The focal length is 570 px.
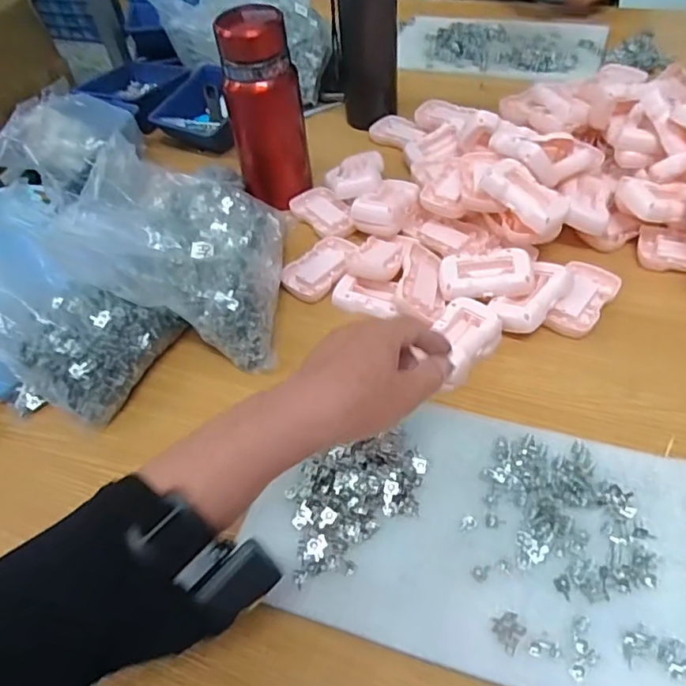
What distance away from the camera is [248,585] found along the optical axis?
31.7 centimetres

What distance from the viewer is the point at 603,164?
68.9 centimetres

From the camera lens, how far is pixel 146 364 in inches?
20.58

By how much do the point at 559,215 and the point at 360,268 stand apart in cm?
19.9

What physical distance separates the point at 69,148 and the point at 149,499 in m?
0.678

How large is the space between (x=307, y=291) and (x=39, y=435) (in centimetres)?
29.3

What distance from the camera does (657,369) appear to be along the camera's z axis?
0.493 meters

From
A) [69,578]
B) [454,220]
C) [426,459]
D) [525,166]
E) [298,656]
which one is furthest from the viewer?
[454,220]

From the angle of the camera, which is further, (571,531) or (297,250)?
(297,250)

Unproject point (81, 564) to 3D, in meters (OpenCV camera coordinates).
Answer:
(-0.136, 0.115, 0.294)

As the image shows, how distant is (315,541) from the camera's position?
405 mm

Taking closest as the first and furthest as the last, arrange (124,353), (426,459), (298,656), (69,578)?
(69,578), (298,656), (426,459), (124,353)

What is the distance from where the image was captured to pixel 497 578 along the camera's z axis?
0.381m

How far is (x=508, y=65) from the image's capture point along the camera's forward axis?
2.990 ft

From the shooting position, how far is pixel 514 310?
510 millimetres

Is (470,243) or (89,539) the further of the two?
(470,243)

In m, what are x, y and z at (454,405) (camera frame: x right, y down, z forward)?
(0.096, 0.053, 0.486)

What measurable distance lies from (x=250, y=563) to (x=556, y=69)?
0.878m

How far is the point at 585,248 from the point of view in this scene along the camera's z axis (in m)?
0.606

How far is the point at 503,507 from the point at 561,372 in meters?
0.155

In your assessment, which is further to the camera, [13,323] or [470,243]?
[470,243]

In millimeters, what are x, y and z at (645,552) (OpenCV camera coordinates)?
(204, 142, 382)

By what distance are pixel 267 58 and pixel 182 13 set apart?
0.440 meters
